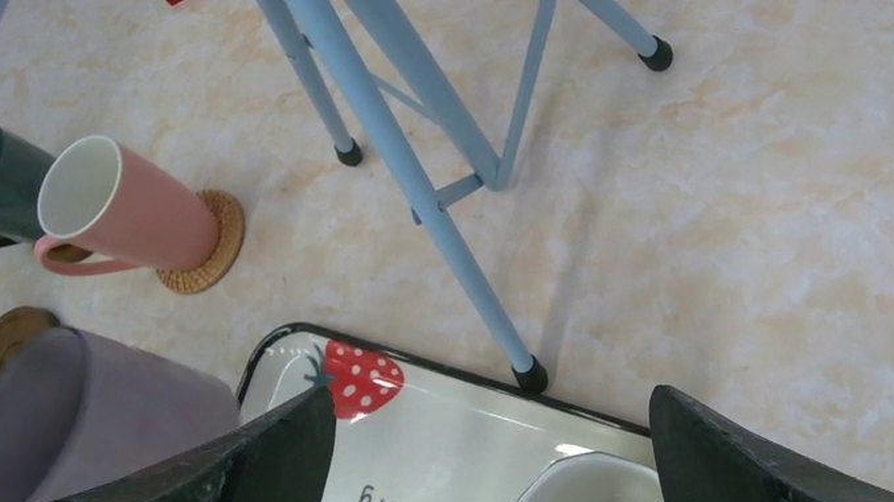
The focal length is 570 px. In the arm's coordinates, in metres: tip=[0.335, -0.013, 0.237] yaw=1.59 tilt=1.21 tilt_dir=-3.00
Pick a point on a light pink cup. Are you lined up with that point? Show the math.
Light pink cup: pixel (119, 210)
Spot straight below the gripper: (610, 463)
Gap right in the image: about -0.322 m
Gap up in the image: about 0.173 m
Image right, in the arm's axes = (cos(yaw), sin(yaw)) = (cos(1.59), sin(1.59)) = (-0.019, 1.000)
Image up, in the arm's axes = (-sin(yaw), cos(yaw)) = (-1.000, -0.019)
Move = gap right * image right + gap up * image up = -0.322 * (-0.019, 1.000) + 0.173 * (-1.000, -0.019) = (-0.167, -0.325) m
New position = tip + move = (0.335, -0.013) + (-0.167, -0.325) = (0.168, -0.338) m
Distance to move = sqrt((-0.167)^2 + (-0.325)^2) = 0.365 m
Lined up (within 0.02 m)? 0.365 >= 0.02, so no
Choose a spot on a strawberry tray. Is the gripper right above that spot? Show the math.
Strawberry tray: pixel (450, 439)
Spot straight below the gripper: (610, 463)
Gap right in the image: about -0.106 m
Gap up in the image: about 0.018 m
Image right, in the arm's axes = (cos(yaw), sin(yaw)) = (cos(1.59), sin(1.59)) = (-0.019, 1.000)
Image up, in the arm's axes = (-sin(yaw), cos(yaw)) = (-1.000, -0.019)
Move = gap right * image right + gap up * image up = -0.106 * (-0.019, 1.000) + 0.018 * (-1.000, -0.019) = (-0.016, -0.106) m
New position = tip + move = (0.335, -0.013) + (-0.016, -0.106) = (0.319, -0.119) m
Distance to move = sqrt((-0.016)^2 + (-0.106)^2) = 0.107 m
Lined up (within 0.02 m)? 0.107 >= 0.02, so no
